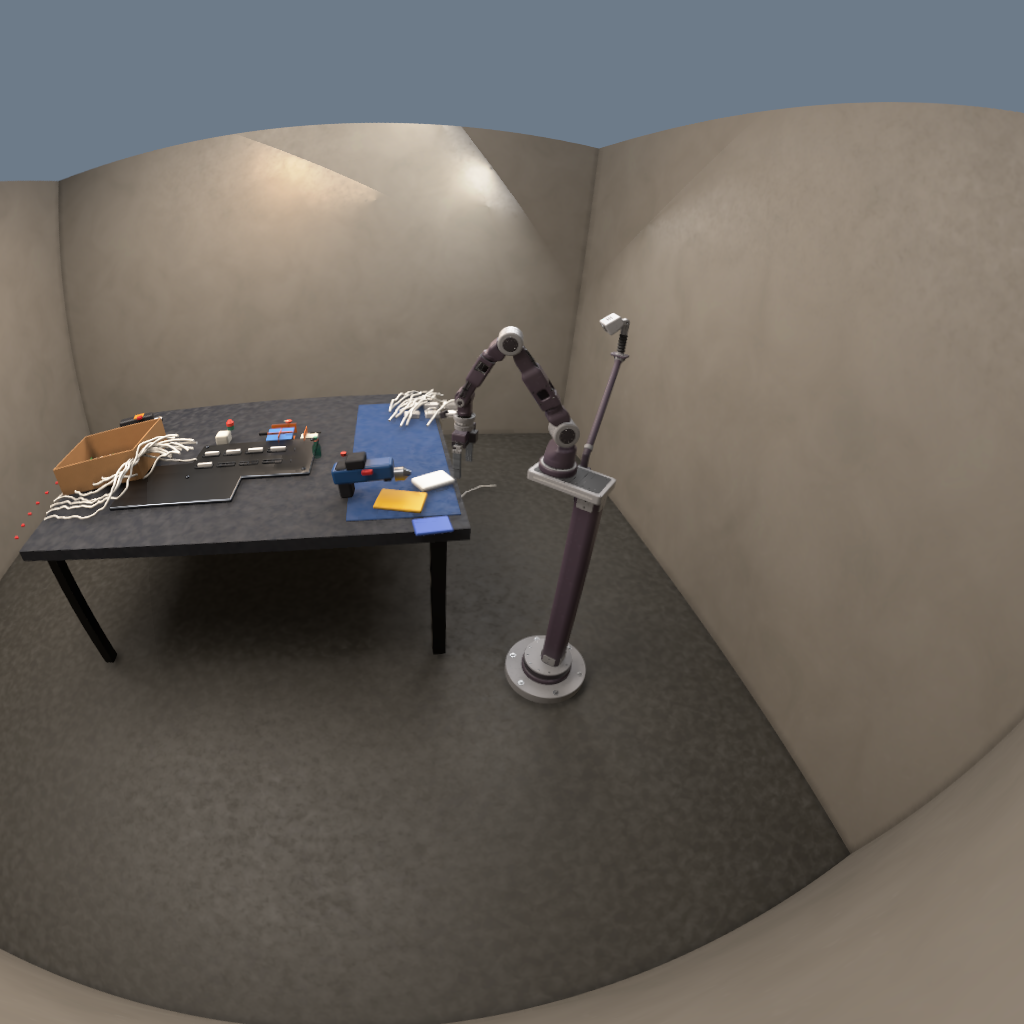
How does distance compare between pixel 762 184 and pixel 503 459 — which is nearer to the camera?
pixel 762 184

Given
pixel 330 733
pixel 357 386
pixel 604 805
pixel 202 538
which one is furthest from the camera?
pixel 357 386

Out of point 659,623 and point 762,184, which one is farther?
point 659,623

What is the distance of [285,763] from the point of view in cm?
144.9

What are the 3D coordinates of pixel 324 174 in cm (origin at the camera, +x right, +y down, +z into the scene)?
(-136.1, -244.9, 255.8)

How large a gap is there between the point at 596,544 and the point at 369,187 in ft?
9.901

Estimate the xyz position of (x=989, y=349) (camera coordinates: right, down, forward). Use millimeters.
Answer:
(1394, -474, 777)

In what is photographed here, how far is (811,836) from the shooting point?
1.281 m

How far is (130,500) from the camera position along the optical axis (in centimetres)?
145.5

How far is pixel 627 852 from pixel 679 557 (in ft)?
5.428

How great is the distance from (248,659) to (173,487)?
33.10 inches

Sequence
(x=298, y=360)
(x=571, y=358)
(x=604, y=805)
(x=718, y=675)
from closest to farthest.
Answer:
1. (x=604, y=805)
2. (x=718, y=675)
3. (x=298, y=360)
4. (x=571, y=358)

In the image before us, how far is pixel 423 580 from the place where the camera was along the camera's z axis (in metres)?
2.432

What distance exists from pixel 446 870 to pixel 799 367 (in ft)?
7.508

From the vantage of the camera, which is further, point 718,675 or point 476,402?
point 476,402

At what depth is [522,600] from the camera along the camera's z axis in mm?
2384

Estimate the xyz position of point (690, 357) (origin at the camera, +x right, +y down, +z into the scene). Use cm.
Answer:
(96.7, -83.7, 229.7)

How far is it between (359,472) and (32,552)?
57.35 inches

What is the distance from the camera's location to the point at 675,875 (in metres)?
1.217

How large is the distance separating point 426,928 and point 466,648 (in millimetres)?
1250

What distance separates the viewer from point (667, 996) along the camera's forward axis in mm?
489

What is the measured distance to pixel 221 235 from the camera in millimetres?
2569

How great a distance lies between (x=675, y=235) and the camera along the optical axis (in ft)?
7.331
